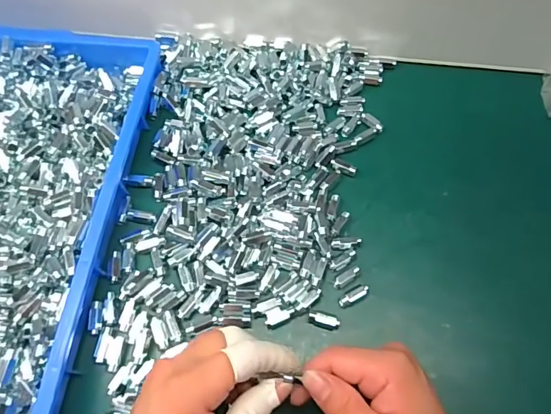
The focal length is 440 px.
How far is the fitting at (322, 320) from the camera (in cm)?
38.3
